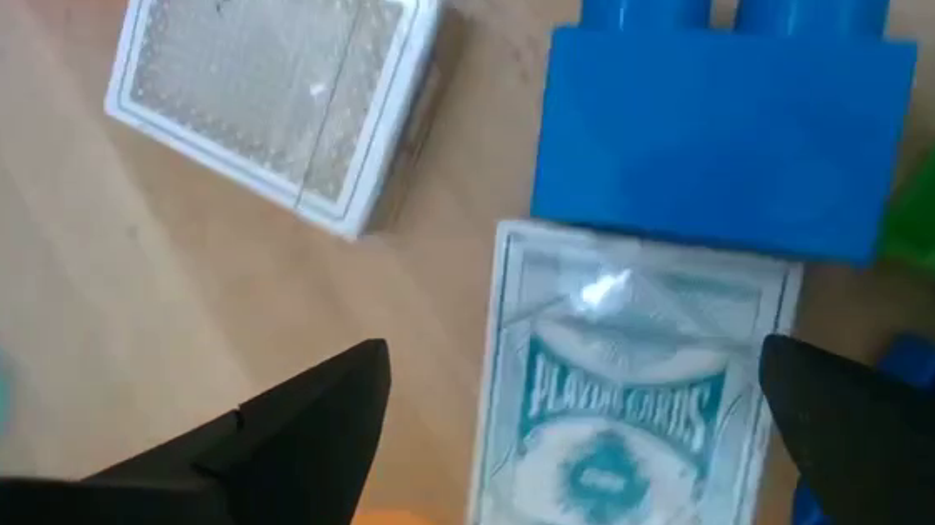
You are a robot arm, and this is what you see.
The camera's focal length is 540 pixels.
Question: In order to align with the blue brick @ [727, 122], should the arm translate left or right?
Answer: I'd say right.

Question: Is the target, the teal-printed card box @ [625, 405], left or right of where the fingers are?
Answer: Right!

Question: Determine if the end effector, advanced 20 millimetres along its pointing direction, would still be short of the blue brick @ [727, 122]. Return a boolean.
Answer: false

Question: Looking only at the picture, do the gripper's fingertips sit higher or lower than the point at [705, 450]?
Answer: In the picture, the gripper's fingertips appear higher than the point at [705, 450].

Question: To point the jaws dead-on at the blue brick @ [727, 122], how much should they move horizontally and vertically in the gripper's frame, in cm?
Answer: It's 2.9 centimetres to the right and 4.5 centimetres up in the gripper's frame.

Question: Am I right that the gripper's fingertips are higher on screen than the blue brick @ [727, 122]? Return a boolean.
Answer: False.

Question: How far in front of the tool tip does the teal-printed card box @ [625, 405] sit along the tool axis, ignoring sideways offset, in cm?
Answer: I'd say 0.7 centimetres.

